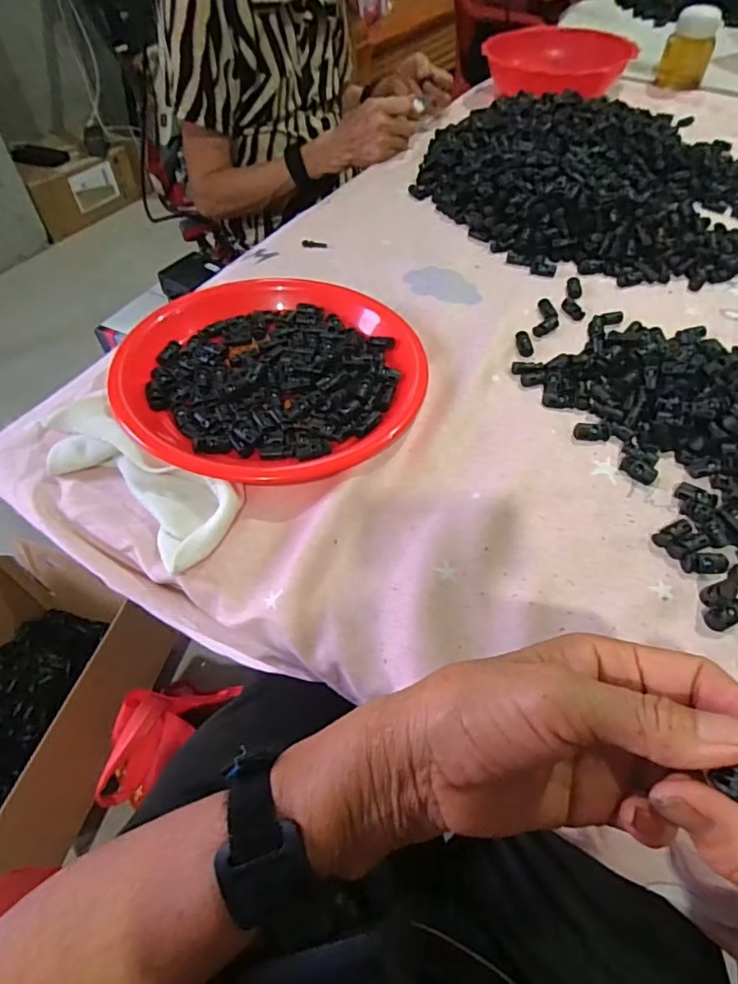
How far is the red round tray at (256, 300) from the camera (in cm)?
48.3
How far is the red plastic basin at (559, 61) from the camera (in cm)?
90.0
